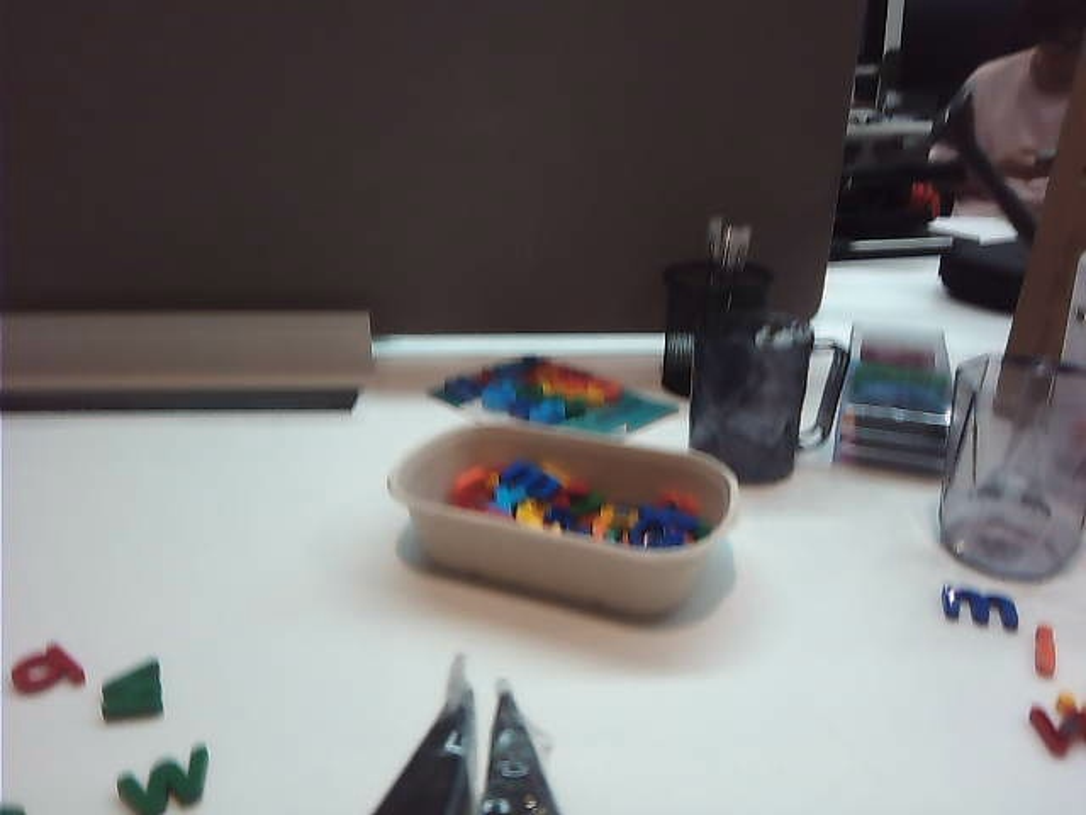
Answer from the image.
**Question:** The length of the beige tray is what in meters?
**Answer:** ~0.171m

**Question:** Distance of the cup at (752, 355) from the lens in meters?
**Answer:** ~0.482m

